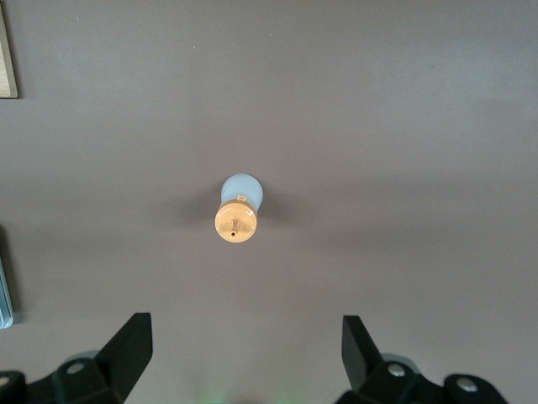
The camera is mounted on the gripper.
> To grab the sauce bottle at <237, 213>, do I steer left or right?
My answer: left.
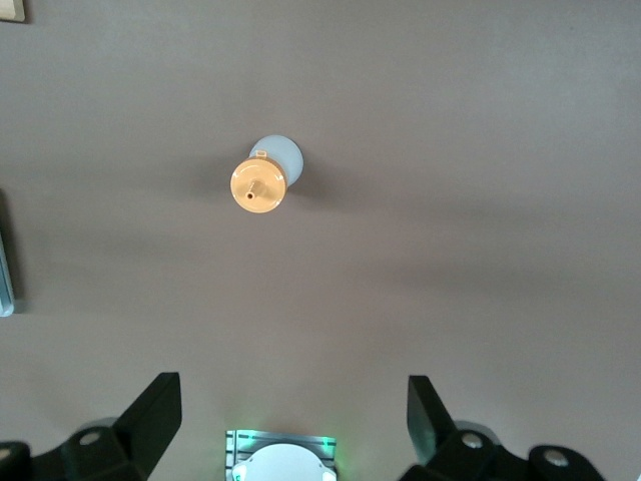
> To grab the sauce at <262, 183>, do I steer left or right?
My answer: left.
